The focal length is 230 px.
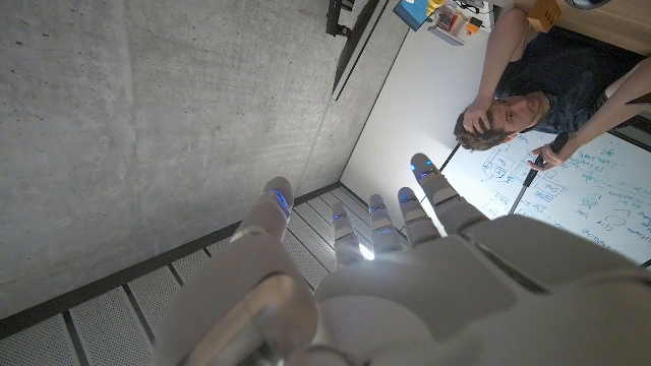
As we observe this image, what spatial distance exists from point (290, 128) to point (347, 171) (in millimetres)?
1239

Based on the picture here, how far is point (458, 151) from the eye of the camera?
1734 millimetres

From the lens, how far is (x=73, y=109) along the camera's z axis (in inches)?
27.25

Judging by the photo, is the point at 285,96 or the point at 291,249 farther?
the point at 291,249

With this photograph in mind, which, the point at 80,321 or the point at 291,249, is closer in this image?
the point at 80,321

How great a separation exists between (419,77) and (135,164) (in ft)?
6.951

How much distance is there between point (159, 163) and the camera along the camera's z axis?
98.4cm

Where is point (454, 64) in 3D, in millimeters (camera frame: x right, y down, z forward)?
(1042, -975, 1843)

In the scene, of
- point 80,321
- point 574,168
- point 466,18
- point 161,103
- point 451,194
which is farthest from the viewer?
point 466,18

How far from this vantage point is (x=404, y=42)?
2032 mm

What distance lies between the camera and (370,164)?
8.070ft

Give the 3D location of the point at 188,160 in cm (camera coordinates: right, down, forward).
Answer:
(-66.3, -15.1, 108.4)

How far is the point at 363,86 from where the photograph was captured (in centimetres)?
195.7

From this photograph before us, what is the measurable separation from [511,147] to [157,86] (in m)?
2.015

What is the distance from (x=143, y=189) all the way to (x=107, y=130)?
0.287 meters

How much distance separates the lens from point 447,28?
1591 millimetres

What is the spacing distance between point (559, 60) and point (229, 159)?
152.8cm

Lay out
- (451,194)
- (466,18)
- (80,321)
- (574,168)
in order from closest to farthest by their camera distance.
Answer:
(451,194), (80,321), (574,168), (466,18)

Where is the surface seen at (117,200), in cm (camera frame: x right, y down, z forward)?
(-87.7, 2.5, 94.5)

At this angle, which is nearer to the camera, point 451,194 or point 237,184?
point 451,194

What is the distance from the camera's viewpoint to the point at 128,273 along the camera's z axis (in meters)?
1.169

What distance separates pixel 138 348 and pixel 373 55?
2.194 m

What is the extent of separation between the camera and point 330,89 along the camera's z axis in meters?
1.626
